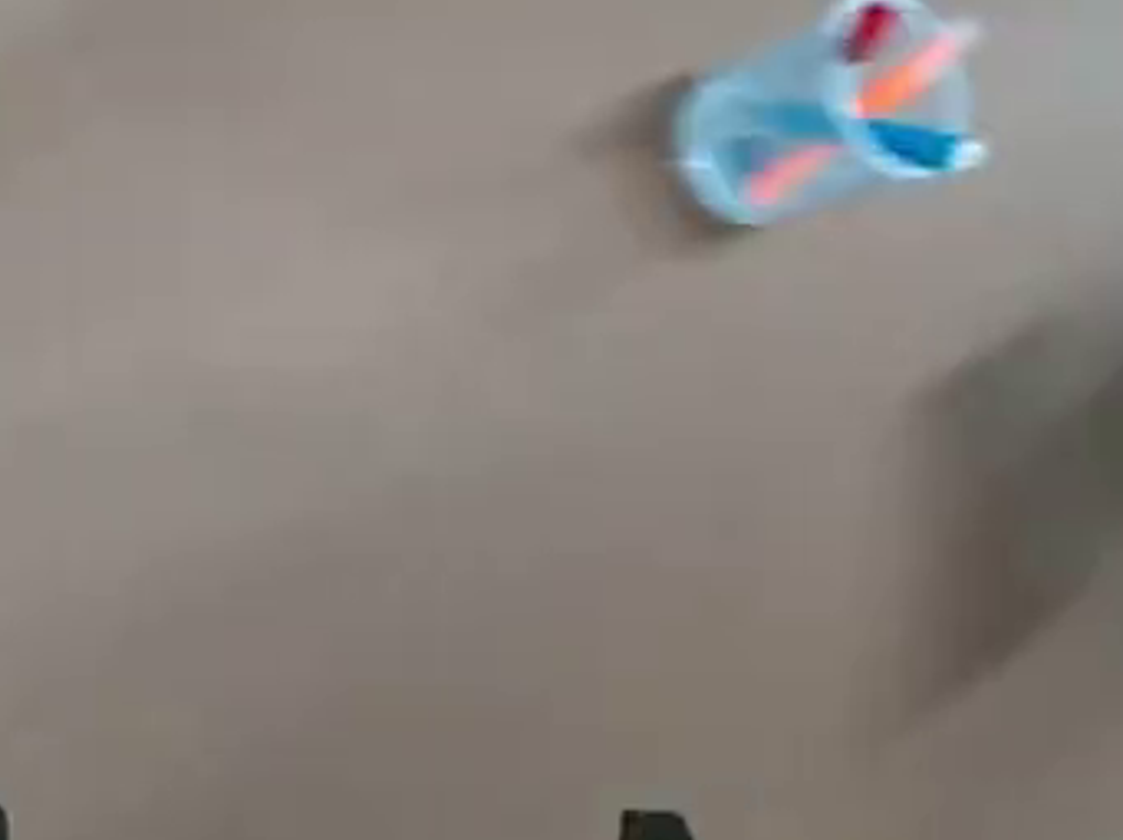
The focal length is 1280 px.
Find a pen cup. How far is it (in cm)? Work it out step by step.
Position in the image: (828, 120)
Endpoints: (668, 145), (967, 65)
Size in the image = sqrt((967 - 668)^2 + (145 - 65)^2) = 310 px
Actual size: about 14.5 cm
Distance = focal length * actual size / size in the image = 1280 * 14.5 / 310 = 59.9 cm
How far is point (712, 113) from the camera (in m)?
0.646
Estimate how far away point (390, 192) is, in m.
0.556
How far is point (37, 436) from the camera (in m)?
0.467
